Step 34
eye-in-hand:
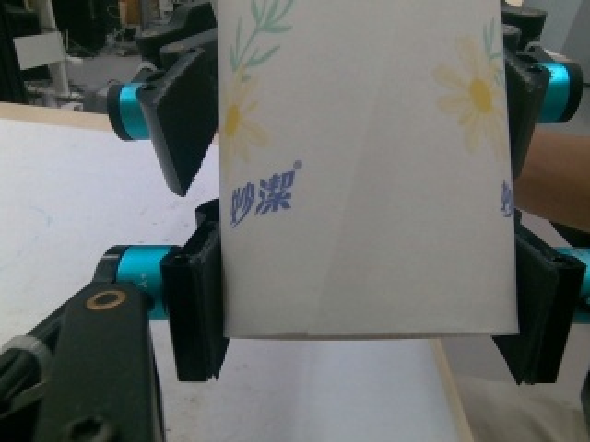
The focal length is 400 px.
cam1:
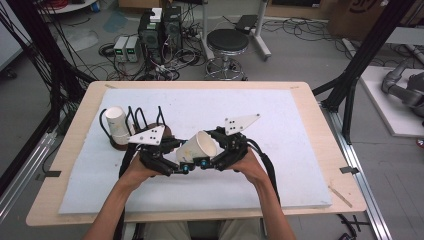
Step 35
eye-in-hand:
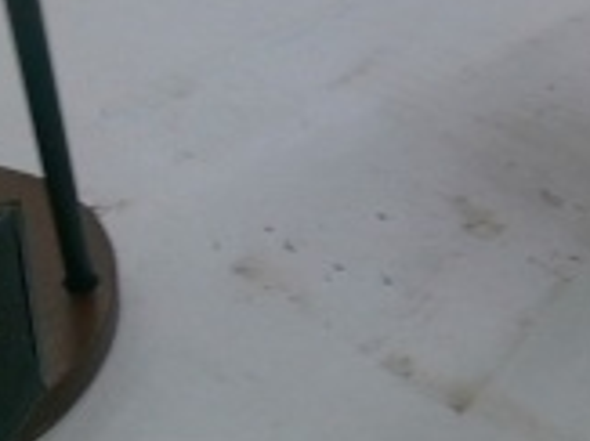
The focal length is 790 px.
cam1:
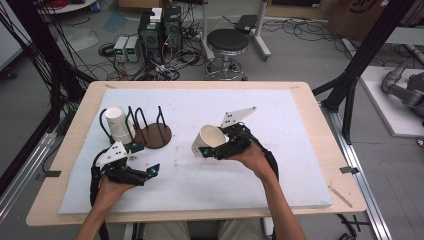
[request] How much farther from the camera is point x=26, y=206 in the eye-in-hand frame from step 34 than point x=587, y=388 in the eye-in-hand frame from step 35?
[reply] 6.6 inches.
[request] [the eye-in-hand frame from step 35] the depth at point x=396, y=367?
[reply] 7.6 inches.
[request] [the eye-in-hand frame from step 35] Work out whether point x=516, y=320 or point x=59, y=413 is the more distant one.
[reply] Point x=516, y=320.
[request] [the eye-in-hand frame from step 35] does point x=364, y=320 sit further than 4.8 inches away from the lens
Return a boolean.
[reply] True
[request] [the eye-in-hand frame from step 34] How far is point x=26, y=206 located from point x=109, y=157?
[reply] 4.8 inches.
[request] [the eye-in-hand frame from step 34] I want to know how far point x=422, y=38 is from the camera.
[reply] 2.4 inches.
